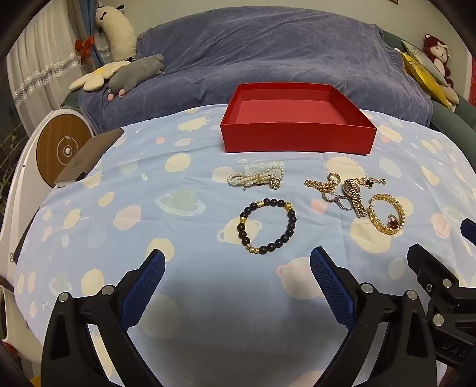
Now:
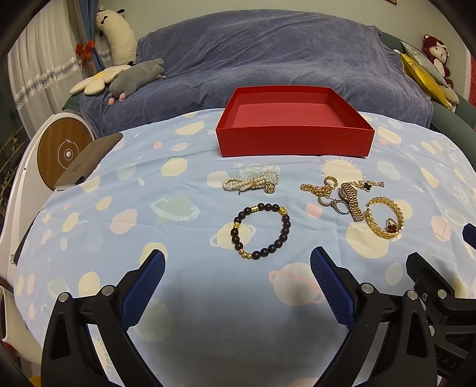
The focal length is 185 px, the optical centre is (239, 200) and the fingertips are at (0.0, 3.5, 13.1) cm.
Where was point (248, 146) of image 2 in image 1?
[253, 142]
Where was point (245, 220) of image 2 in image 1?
[251, 215]
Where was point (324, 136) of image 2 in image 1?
[327, 133]
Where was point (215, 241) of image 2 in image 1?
[222, 236]
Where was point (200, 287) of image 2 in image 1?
[208, 281]
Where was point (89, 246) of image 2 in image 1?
[92, 242]
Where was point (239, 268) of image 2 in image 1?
[245, 263]
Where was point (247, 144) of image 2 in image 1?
[252, 140]
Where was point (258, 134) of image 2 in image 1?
[263, 130]
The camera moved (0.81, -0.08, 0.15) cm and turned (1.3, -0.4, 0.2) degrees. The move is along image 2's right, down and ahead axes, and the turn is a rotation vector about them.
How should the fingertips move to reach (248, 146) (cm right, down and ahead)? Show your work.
Same point in image 1: (253, 142)
Lens distortion: small
With the camera's turn undone = (253, 142) rotated by (-1.3, 0.4, -0.2) degrees = (254, 146)
Parallax in x = 254 - 248 = 6 px, too small to triangulate
Depth by eye ≈ 26.1 cm
Right of the camera ≈ 1.4 cm
Down from the camera ≈ -7.8 cm
From the fingertips = (right, down, depth) - fingertips = (1.4, -7.8, 26.1) - (0.0, 3.5, 13.1) = (1.4, -11.3, 13.0) cm
Would closing now pinch that exact spot? no
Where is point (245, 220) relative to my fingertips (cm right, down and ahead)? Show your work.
Same point in image 1: (251, 215)
Lens distortion: small
With the camera's turn undone = (251, 215) rotated by (-1.3, 0.4, -0.2) degrees = (252, 219)
Parallax in x = 252 - 245 = 7 px, too small to triangulate
Depth by eye ≈ 19.6 cm
Right of the camera = (x - centre x) · depth / focal length = (245 - 239) · 19.6 / 185 = 0.6 cm
Down from the camera = (y - centre y) · depth / focal length = (220 - 200) · 19.6 / 185 = 2.1 cm
From the fingertips = (right, down, depth) - fingertips = (0.6, 2.1, 19.6) - (0.0, 3.5, 13.1) = (0.6, -1.4, 6.5) cm
Would closing now pinch that exact spot? no
